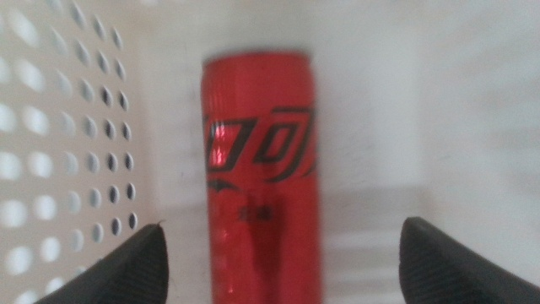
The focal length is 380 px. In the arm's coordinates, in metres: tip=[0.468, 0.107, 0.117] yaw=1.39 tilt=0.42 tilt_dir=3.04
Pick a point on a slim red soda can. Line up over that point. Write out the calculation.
Slim red soda can: at (257, 170)
Where the gripper would land: (286, 221)
Gap right in the picture ≈ -0.012 m
Gap up in the picture ≈ 0.024 m
Picture right, in the arm's axes = (cos(yaw), sin(yaw)) = (cos(1.39), sin(1.39)) = (0.180, 0.984)
Picture up, in the arm's axes = (-sin(yaw), cos(yaw)) = (-0.984, 0.180)
Move = gap right · picture right + gap up · picture up = -0.012 · (0.180, 0.984) + 0.024 · (-0.984, 0.180) = (-0.026, -0.007) m
Goal = tip + move = (0.468, 0.107) + (-0.026, -0.007) = (0.442, 0.100) m
Distance to move = √((-0.026)² + (-0.007)²) = 0.027 m
Already lined up (within 0.02 m)? 0.027 ≥ 0.02, so no
